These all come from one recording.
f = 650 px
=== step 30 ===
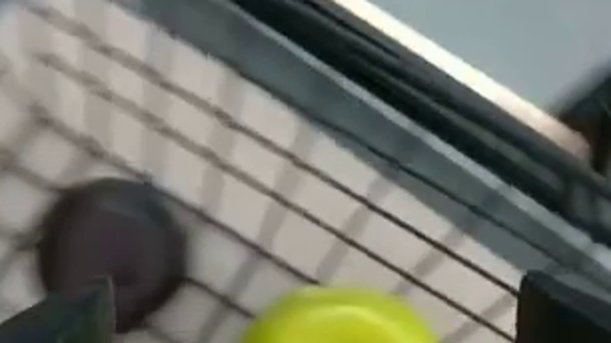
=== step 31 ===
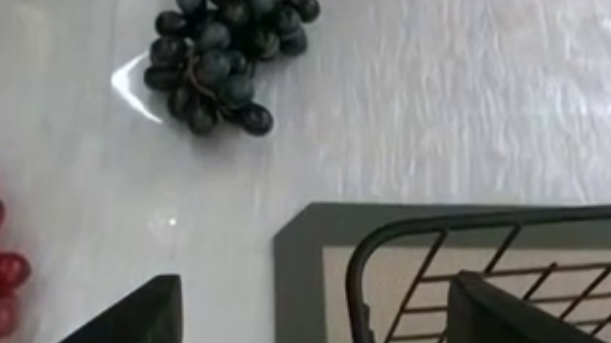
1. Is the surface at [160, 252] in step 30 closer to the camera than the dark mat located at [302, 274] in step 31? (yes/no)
yes
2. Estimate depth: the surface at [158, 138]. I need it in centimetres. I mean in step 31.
35.6
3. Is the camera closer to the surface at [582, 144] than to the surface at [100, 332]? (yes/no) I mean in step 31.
no
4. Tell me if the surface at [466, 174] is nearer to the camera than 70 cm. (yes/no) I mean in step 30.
yes
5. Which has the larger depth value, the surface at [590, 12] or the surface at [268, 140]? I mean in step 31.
surface at [590, 12]
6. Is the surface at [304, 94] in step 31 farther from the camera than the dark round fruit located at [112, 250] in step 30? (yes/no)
yes
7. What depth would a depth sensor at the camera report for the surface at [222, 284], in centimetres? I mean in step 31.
31.8
